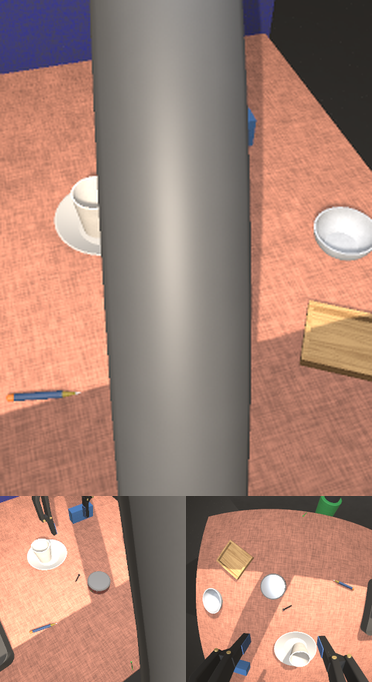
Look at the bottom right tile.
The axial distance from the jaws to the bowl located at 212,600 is 27 centimeters.
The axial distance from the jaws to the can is 24 centimeters.
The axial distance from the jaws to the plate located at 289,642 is 26 centimeters.
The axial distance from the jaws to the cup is 23 centimeters.
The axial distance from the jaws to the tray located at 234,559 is 28 centimeters.
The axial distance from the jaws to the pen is 27 centimeters.
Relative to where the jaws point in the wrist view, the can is 4 centimeters up.
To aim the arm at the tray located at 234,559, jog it 21 centimeters to the left and 14 centimeters up.
